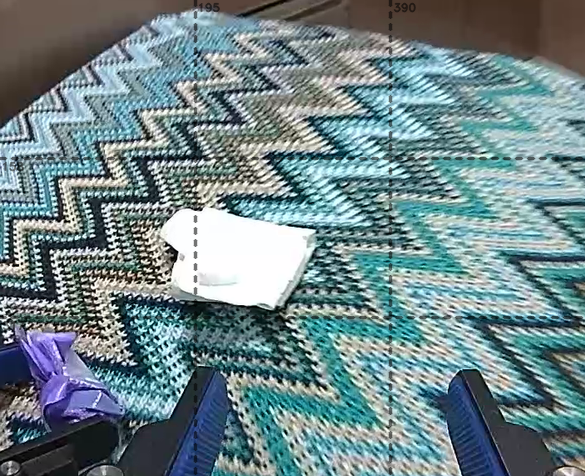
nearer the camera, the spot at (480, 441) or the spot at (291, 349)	the spot at (480, 441)
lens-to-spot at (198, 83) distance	39 cm
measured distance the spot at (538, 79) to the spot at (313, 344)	25 cm
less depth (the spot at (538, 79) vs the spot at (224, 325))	the spot at (224, 325)
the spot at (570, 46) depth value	101 cm
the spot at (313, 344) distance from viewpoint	22 cm
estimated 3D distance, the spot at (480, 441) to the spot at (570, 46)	120 cm
